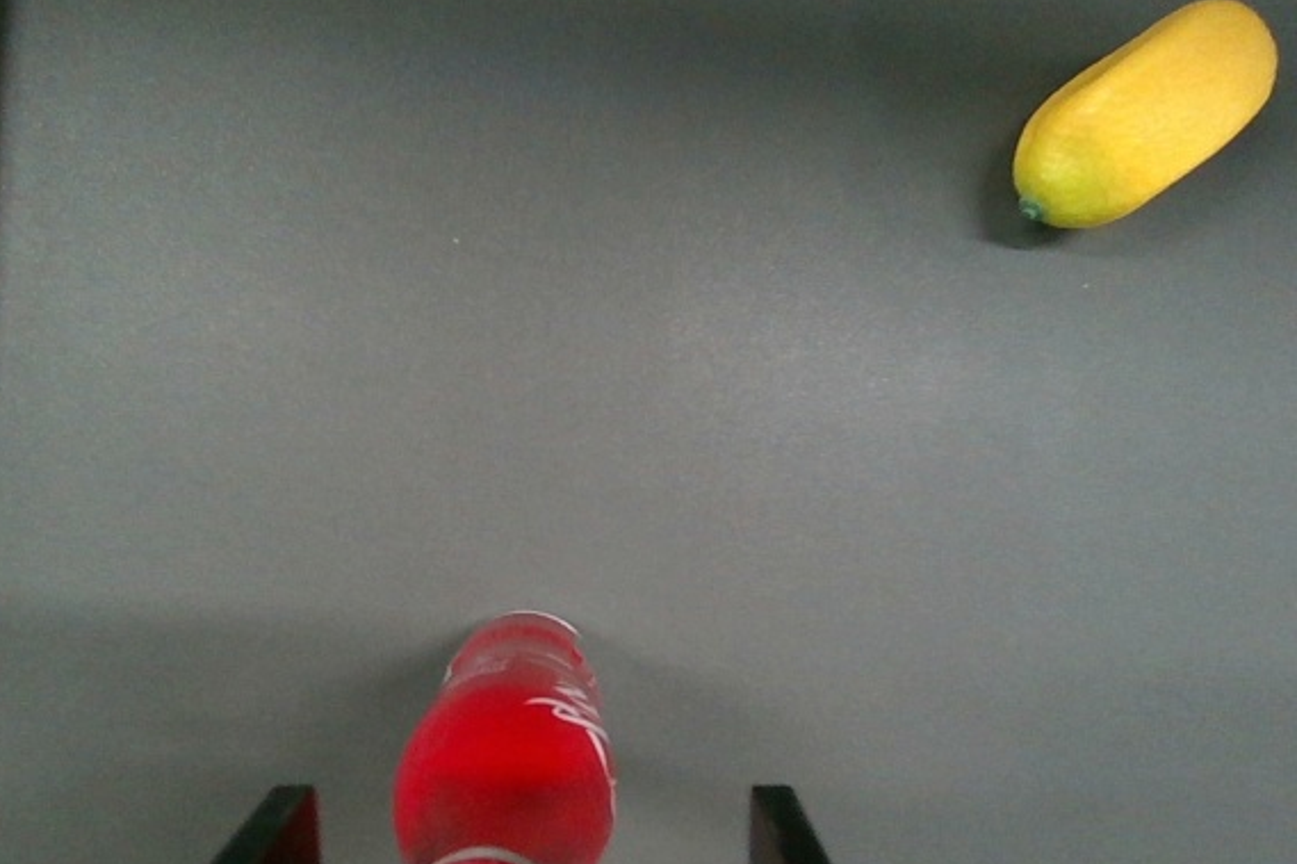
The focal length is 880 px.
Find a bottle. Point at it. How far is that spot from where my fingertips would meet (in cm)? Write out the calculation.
Where the fingertips would meet: at (523, 813), depth ≈ 15.5 cm
Bottle: at (504, 778), depth ≈ 17.7 cm
Forward = object depth − fingertip depth = 17.7 − 15.5 = 2.2 cm
Right of the fingertips ≈ -0.5 cm
Down from the fingertips ≈ 0.1 cm
Straight-line distance = √(forward² + right² + down²) = √(2.2² + (-0.5)² + 0.1²) = 2.3 cm
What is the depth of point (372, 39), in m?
0.298
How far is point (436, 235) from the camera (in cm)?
30.2
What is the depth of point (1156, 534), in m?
0.320
